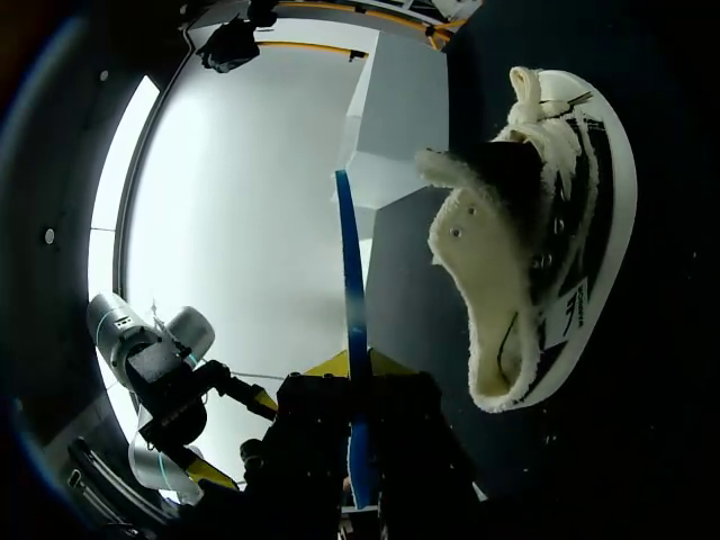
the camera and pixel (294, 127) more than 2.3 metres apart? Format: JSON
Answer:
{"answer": false}
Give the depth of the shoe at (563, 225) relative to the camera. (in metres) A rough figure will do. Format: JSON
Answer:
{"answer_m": 0.08}
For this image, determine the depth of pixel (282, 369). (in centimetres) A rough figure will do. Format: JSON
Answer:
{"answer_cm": 155}
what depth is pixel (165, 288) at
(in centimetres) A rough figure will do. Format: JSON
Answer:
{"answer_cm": 128}
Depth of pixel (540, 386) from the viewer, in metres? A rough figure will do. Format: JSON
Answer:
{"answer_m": 0.11}
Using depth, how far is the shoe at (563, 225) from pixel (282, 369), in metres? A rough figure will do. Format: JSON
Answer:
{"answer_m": 1.79}
